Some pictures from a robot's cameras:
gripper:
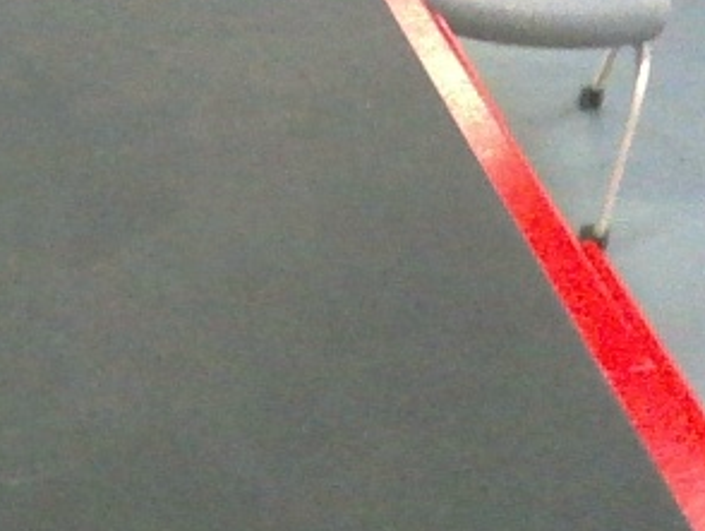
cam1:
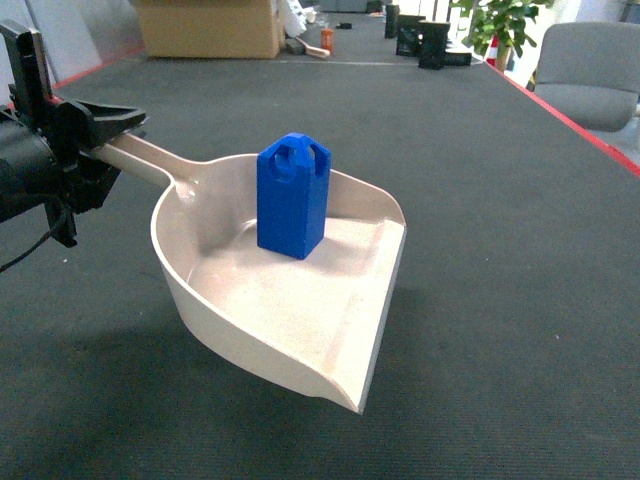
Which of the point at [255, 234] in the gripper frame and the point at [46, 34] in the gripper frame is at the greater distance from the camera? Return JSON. {"result": "point at [46, 34] in the gripper frame"}
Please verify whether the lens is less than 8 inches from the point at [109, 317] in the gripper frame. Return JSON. {"result": false}
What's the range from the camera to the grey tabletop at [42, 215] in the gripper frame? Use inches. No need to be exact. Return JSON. {"result_in": 20}
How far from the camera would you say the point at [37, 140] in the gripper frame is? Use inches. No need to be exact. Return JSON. {"result_in": 22}
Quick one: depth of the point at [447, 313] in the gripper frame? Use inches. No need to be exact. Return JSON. {"result_in": 19}
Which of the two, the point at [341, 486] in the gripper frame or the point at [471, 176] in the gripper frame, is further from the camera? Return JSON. {"result": "point at [471, 176] in the gripper frame"}
